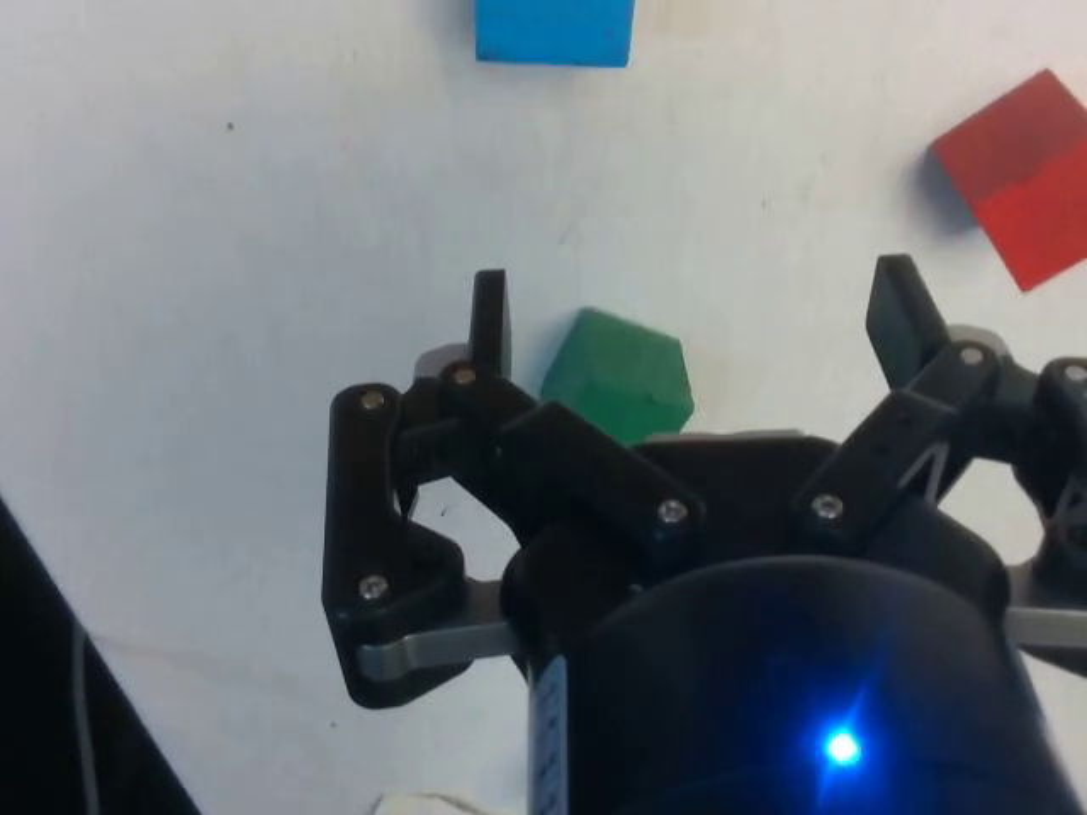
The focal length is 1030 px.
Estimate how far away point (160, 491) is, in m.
0.535
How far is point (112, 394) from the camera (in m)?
0.493
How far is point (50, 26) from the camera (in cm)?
37.8
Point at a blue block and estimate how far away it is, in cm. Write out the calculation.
Location: (556, 33)
Opposite edges: (476, 33), (630, 33)
Size in the image = 630 − 476 = 154 px
Physical size ≈ 4.9 cm
Distance from the camera = focal length × physical size / size in the image = 1030 × 4.9 / 154 = 32.8 cm
